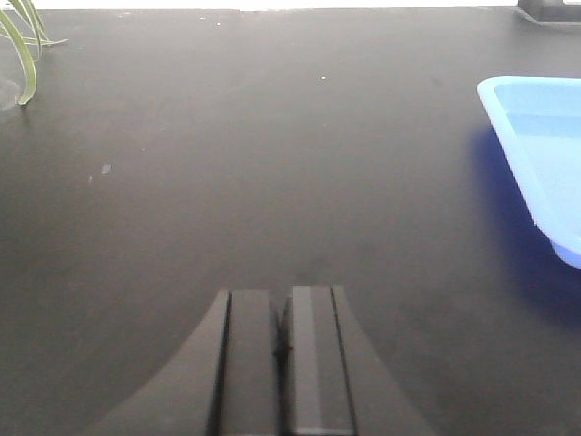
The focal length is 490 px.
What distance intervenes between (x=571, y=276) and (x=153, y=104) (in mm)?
404

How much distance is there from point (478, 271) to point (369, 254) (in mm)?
67

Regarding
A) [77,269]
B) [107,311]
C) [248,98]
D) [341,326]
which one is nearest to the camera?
[341,326]

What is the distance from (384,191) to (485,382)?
16.5cm

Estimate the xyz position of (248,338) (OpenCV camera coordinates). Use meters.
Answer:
(-0.008, 0.024, 0.098)

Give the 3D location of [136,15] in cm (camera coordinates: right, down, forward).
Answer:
(-24.0, -31.7, 75.1)

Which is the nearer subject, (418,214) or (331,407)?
(331,407)

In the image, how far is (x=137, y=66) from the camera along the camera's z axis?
0.590 m

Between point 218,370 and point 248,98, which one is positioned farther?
point 248,98

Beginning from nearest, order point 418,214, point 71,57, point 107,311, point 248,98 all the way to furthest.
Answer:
point 107,311 < point 418,214 < point 248,98 < point 71,57

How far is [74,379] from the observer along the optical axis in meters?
0.251

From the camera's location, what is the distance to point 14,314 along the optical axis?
28.3 centimetres

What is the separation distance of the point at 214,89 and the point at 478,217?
0.319 meters

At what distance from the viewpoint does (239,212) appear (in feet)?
1.177

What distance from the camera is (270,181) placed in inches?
15.43

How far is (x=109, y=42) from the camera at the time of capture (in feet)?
2.152

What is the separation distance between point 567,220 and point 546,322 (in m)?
0.103

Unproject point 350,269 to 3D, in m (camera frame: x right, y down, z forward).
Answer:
(0.038, 0.033, 0.311)

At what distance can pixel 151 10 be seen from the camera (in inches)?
30.30

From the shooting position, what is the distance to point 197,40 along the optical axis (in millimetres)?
660

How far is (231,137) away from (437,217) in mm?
201

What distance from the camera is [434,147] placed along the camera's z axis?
429 mm

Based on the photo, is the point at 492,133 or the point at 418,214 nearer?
the point at 418,214
